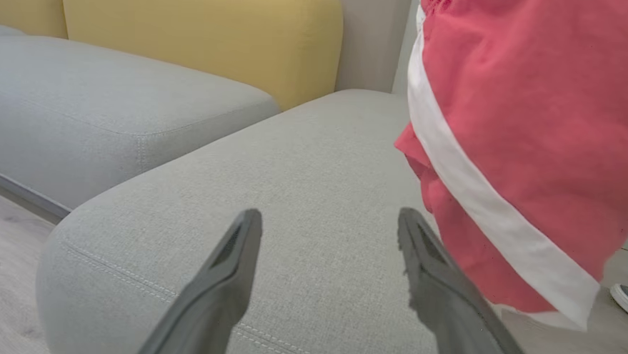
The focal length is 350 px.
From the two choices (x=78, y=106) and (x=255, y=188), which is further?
(x=78, y=106)

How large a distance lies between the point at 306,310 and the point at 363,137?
1.584ft

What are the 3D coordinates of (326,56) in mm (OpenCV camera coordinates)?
(40, -401, 1165)

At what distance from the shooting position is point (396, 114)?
98.7 centimetres

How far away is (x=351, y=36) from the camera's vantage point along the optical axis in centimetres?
123.1

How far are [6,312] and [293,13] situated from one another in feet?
3.235

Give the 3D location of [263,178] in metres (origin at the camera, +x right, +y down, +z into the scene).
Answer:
(-0.076, 0.002, 0.535)

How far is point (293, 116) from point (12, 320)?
0.692 metres

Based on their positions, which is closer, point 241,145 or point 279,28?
point 241,145

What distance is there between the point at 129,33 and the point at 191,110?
0.759 metres

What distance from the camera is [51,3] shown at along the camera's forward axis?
1456 millimetres

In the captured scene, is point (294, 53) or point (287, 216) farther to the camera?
point (294, 53)

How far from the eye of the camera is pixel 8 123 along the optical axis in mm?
836

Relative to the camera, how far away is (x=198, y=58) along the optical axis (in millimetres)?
1232

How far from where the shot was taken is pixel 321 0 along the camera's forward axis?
1075 millimetres

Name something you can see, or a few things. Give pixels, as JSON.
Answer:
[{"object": "garment", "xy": [540, 109]}]

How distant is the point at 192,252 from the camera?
0.395 m

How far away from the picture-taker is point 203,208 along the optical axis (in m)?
0.457
